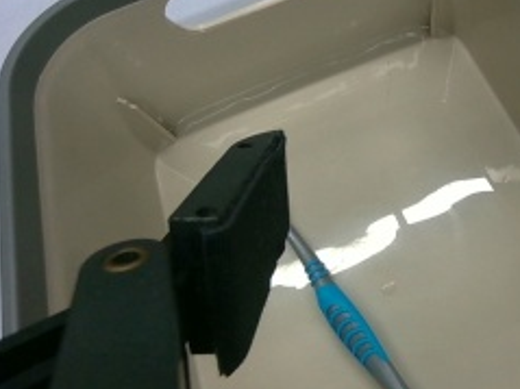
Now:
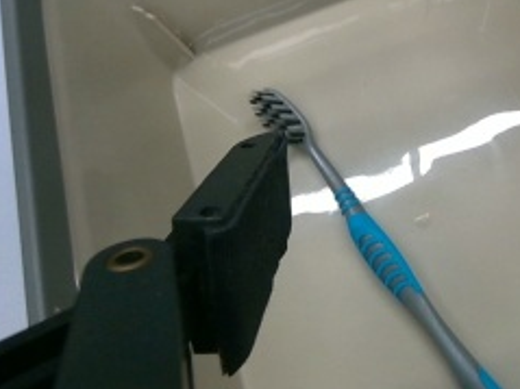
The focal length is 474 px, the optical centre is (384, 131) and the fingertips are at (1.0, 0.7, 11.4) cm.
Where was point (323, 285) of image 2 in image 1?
[293, 357]
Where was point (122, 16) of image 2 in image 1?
[108, 108]
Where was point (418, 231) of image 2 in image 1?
[384, 299]
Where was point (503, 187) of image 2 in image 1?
[464, 253]
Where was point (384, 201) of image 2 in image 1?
[351, 271]
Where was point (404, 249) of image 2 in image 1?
[370, 317]
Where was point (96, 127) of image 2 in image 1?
[79, 212]
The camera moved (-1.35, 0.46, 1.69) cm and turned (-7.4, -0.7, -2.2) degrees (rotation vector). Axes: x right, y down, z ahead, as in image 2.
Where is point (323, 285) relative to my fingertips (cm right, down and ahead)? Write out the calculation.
Same point in image 1: (293, 357)
Lens distortion: small
Corrected for the turn = (293, 357) rotated by (7.4, 0.7, 2.2) degrees = (296, 282)
Disparity in x = 296 - 323 = -27 px
Pixels from centre = 296 - 384 = -88 px
Depth = (focal length × move right - pixels from centre × move ahead) / disparity = (474 × (-1.35) - (-88) × 1.69) / (-27) = (-639.9 - (-148.72)) / (-27) = -491.18 / (-27) = 18.2 cm
Right of the camera = (x - centre x) × depth / focal length = (323 - 384) × 18.2 / 474 = -2.3 cm
Down from the camera = (y - centre y) × depth / focal length = (285 - 131) × 18.2 / 474 = 5.9 cm
Offset = (right, down, depth) - fingertips = (-2.3, 5.9, 18.2) - (1.0, 0.7, 11.4) = (-3.3, 5.2, 6.8) cm
Would closing now pinch that exact spot? no
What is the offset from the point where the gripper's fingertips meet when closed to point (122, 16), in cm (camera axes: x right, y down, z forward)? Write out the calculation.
Same point in image 1: (108, 108)
Lens distortion: small
Corrected for the turn = (108, 108) rotated by (7.4, 0.7, 2.2) degrees = (114, 36)
Disparity in y = 36 - 16 = 20 px
Pixels from centre = 36 - 131 = -95 px
Depth = (focal length × move down - pixels from centre × move ahead) / disparity = (474 × 0.46 - (-95) × 1.69) / 20 = (218.04 - (-160.55)) / 20 = 378.59 / 20 = 18.9 cm
Right of the camera = (x - centre x) × depth / focal length = (122 - 384) × 18.9 / 474 = -10.4 cm
Down from the camera = (y - centre y) × depth / focal length = (16 - 131) × 18.9 / 474 = -4.6 cm
Offset = (right, down, depth) - fingertips = (-10.4, -4.6, 18.9) - (1.0, 0.7, 11.4) = (-11.4, -5.3, 7.5) cm
Would closing now pinch that exact spot? no
